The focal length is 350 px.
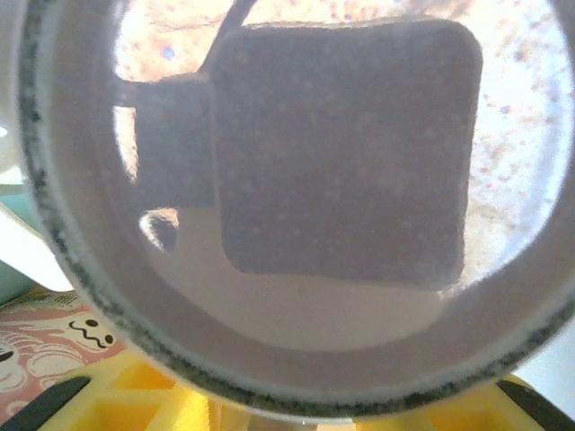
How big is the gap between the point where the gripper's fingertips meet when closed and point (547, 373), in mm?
151

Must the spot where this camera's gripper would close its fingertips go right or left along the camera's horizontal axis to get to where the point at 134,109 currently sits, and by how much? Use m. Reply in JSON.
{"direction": "left", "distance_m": 0.019}

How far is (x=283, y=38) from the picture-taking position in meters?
0.038

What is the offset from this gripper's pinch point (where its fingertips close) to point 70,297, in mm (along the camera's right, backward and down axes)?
(-102, -69, 5)

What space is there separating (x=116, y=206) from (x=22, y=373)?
106mm

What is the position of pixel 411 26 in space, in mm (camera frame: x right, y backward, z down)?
(13, -37, -20)

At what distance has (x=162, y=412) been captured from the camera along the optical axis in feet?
0.178

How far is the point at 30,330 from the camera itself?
0.426 ft

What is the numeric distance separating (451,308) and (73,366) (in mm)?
136

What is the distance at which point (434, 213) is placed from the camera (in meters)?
0.040

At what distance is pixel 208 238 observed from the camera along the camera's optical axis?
0.043 meters

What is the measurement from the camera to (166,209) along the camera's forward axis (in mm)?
43

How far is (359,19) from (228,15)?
0.014 meters

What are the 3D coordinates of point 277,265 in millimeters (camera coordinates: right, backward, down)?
(-1, -43, 6)

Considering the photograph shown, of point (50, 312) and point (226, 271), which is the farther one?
point (50, 312)

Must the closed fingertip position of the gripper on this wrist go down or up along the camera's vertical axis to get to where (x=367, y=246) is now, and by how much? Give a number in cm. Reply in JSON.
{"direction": "up", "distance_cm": 3.0}

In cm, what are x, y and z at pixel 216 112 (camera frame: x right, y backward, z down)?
(-0.8, -4.1, -1.2)

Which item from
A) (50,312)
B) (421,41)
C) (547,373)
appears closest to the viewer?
(421,41)

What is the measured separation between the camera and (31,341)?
124 millimetres

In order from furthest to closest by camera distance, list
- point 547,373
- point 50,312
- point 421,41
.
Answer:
point 547,373 → point 50,312 → point 421,41

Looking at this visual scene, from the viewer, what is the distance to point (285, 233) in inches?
1.66

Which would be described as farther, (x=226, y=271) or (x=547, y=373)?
(x=547, y=373)

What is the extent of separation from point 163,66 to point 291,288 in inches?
1.19

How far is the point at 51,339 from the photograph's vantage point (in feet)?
0.427
